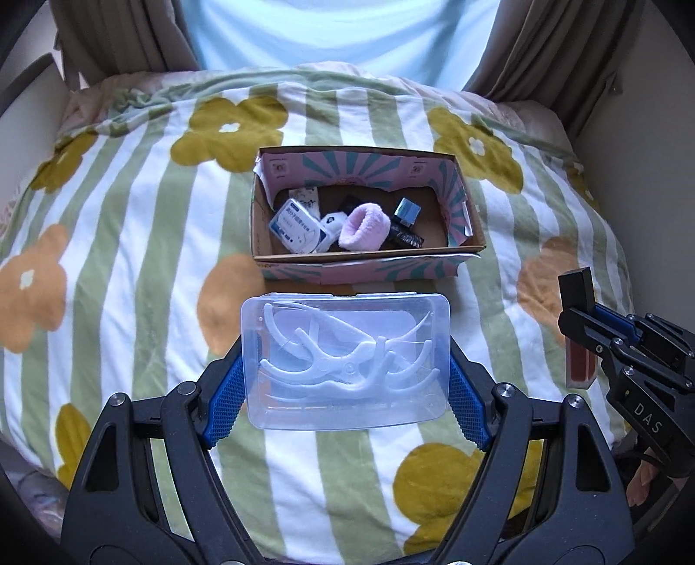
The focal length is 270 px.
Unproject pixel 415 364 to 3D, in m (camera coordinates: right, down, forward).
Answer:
(0.026, 0.035, 0.096)

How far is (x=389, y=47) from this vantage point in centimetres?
66.8

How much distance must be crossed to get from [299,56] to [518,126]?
2.559 ft

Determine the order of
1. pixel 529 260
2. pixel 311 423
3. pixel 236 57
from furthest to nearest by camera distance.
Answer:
1. pixel 236 57
2. pixel 529 260
3. pixel 311 423

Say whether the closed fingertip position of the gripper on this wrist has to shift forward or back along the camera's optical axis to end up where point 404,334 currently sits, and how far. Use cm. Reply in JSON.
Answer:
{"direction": "back", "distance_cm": 3.3}

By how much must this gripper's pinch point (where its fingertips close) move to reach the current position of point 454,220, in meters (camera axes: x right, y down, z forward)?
(0.179, -0.123, 0.285)

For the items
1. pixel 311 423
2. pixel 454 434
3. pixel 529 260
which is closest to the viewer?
pixel 311 423

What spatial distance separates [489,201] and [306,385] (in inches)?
20.10

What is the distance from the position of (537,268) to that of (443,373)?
18.44 inches

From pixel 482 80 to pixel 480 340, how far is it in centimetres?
83.4

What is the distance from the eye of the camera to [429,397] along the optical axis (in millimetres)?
95

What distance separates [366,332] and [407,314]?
0.017m

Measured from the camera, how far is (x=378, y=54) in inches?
27.61

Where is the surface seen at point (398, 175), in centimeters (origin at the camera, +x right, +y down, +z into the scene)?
(8.7, -16.3, 42.2)

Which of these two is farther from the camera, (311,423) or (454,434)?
(454,434)

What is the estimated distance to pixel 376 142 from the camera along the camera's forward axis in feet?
1.644

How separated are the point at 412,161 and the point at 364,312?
1.204 feet

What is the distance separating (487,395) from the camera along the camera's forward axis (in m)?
0.075

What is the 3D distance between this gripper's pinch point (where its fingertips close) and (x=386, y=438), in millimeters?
237

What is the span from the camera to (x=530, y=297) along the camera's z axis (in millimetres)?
397

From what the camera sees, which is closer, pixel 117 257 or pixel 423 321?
pixel 423 321

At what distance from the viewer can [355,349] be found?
9.6 centimetres

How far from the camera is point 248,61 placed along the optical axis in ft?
2.117

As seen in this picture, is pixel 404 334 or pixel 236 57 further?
pixel 236 57

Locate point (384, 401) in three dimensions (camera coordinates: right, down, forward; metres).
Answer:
(0.015, 0.050, 0.094)

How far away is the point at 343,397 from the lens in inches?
3.71

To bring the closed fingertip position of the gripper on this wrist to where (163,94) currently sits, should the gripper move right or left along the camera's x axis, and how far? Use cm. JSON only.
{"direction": "left", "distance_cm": 55.2}
